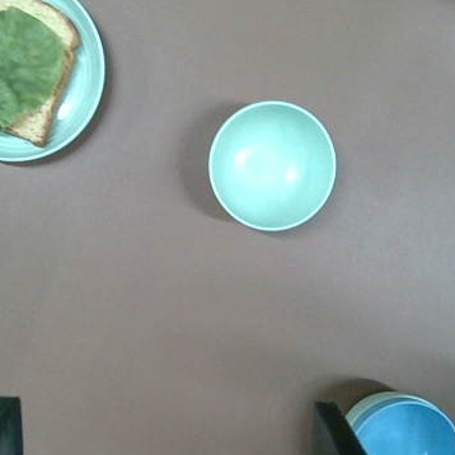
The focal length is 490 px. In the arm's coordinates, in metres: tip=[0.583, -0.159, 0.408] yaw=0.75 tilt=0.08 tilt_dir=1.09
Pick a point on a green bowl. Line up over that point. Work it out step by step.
Green bowl: pixel (272, 159)
Spot straight below the gripper: (164, 273)
Error right in the picture ≈ 0.126 m
Error up in the picture ≈ 0.130 m
Picture right, in the arm's axes = (cos(yaw), sin(yaw)) = (cos(0.75), sin(0.75)) = (0.732, 0.682)
Picture up, in the arm's axes = (-sin(yaw), cos(yaw)) = (-0.682, 0.732)
Move = error right × picture right + error up × picture up = 0.126 × (0.732, 0.682) + 0.130 × (-0.682, 0.732) = (0.004, 0.181) m
Target = tip + move = (0.583, -0.159) + (0.004, 0.181) = (0.587, 0.022) m
Length of the move = √(0.004² + 0.181²) = 0.181 m
Lined up already (within 0.02 m)? 0.181 ≥ 0.02, so no
